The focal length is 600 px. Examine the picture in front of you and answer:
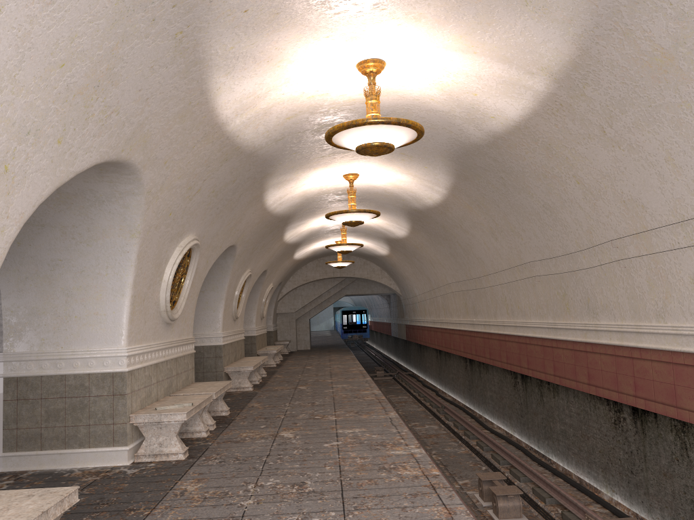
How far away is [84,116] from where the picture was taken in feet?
13.4

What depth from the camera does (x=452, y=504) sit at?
4568 millimetres

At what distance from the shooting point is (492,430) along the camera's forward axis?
12009 mm

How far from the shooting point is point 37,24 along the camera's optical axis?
316 cm

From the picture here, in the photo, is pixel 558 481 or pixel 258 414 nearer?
pixel 558 481

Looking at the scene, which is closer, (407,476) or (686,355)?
(407,476)

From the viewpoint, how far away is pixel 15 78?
3.27m

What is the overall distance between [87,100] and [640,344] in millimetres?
5884

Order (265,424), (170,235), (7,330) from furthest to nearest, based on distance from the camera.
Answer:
1. (265,424)
2. (170,235)
3. (7,330)

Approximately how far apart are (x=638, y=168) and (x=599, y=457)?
4.21m

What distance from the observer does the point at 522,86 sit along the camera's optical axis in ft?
19.5

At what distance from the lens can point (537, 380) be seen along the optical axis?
10.2 meters

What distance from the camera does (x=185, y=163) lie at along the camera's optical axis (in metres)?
6.28

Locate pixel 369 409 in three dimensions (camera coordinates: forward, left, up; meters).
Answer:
(9.24, -0.35, -2.31)

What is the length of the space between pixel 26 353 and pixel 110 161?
9.14 feet

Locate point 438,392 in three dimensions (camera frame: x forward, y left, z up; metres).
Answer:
(18.10, -2.74, -3.99)

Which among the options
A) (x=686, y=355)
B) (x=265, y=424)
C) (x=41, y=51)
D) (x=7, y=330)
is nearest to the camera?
(x=41, y=51)

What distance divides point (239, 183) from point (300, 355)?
50.4ft

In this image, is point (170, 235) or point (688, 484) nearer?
point (688, 484)

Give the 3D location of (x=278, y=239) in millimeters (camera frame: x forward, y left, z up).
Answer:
(14847, 1699, 511)

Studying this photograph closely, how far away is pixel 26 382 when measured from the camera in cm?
636

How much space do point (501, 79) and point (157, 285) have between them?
4625mm

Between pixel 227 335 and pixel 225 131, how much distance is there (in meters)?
7.26
